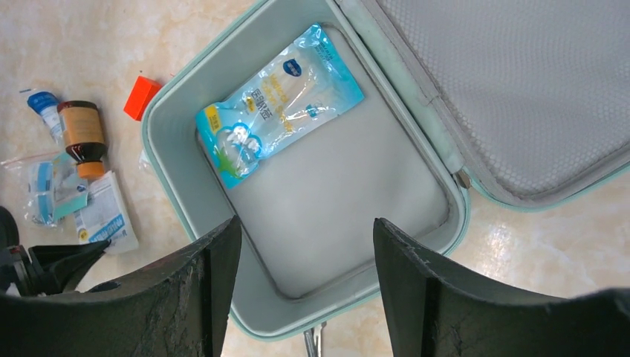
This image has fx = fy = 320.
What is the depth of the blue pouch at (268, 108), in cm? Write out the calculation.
True size ≈ 17.4 cm
Opposite edges: (206, 150), (341, 60)
Size in pixels = √((341 - 206)² + (150 - 60)²) = 162 px
Distance = focal length · true size / size in pixels = 320 · 17.4 / 162 = 34.4 cm
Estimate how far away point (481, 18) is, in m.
0.225
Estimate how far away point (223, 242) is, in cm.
11.8
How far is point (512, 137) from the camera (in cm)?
20.9
